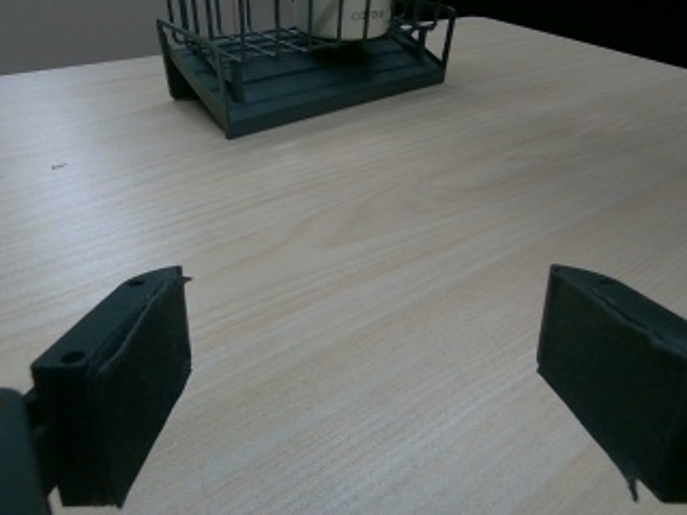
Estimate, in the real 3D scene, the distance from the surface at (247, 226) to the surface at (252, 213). Around 0.5 inches.
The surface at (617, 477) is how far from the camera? 5.9 inches.
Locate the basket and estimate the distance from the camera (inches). (303, 59), 15.2 inches
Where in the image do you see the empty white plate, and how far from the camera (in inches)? I can't answer that: there isn't an empty white plate in the photo.
